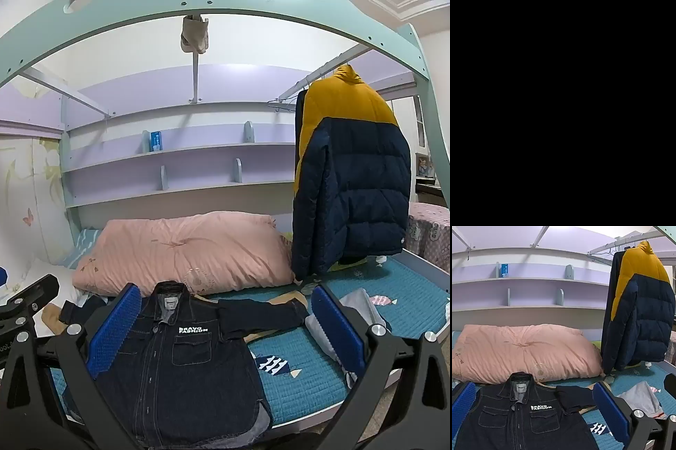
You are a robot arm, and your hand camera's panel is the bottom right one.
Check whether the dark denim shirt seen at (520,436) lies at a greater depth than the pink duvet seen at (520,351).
no
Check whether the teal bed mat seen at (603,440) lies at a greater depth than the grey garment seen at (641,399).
no
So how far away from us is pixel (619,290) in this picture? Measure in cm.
69.8 centimeters from the camera.
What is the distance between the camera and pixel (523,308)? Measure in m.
Somewhere near 1.233 meters.
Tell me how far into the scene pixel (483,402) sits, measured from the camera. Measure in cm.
Around 57.5 centimeters.
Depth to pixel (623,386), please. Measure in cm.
Close to 86.6 centimeters.
